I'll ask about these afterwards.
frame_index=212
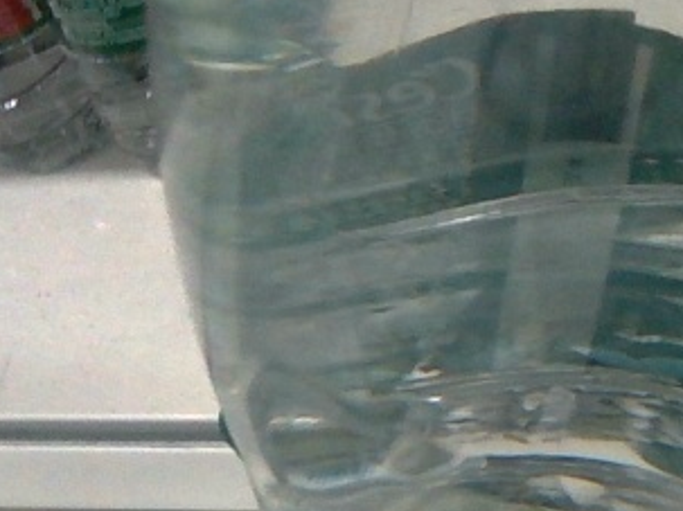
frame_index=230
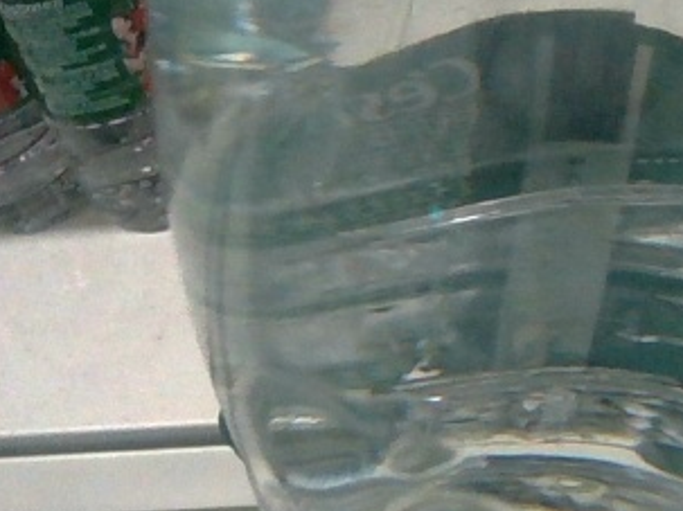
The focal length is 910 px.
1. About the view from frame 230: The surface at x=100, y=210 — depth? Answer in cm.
42.8
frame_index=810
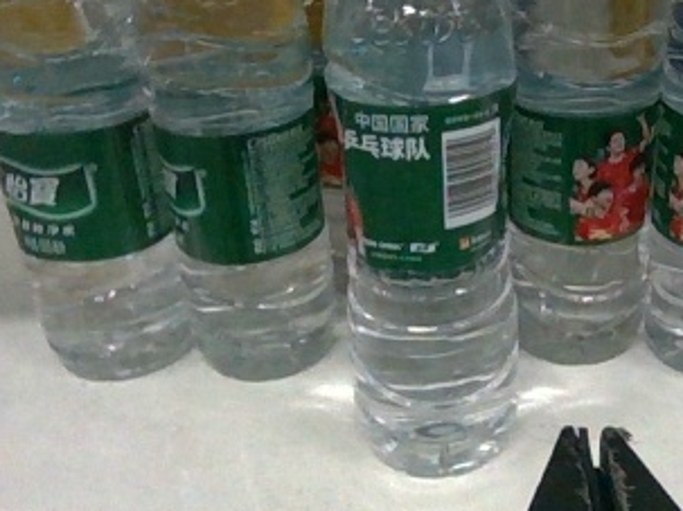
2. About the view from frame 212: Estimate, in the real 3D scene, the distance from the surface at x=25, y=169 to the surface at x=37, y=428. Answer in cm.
12.4
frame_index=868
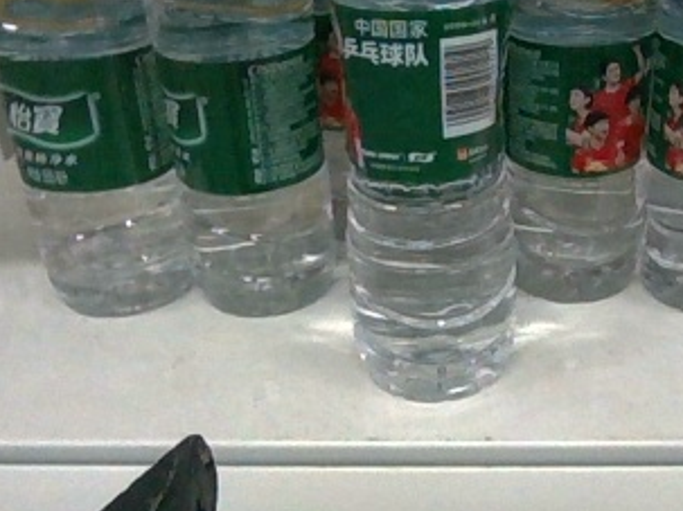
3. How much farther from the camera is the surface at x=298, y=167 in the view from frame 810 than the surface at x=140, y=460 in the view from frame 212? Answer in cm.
5.9
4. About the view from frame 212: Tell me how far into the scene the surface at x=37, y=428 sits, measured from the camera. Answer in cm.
30.8
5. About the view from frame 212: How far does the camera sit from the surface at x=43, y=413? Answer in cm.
30.7
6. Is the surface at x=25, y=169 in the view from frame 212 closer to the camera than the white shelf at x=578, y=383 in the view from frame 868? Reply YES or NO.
NO
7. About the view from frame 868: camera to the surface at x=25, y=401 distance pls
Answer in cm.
36.5
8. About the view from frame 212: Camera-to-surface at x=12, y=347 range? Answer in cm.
32.9
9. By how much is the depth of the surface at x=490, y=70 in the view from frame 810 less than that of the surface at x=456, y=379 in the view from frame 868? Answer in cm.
6.8
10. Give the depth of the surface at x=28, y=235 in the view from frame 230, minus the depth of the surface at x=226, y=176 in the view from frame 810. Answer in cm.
10.2
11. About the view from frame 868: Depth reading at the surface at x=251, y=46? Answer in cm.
34.0
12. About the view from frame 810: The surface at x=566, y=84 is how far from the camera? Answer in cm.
31.8
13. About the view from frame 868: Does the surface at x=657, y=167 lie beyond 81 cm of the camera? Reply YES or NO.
NO
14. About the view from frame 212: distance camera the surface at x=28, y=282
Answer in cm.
34.9
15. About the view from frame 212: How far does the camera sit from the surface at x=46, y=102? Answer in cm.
36.2
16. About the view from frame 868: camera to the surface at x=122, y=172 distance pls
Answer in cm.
37.8
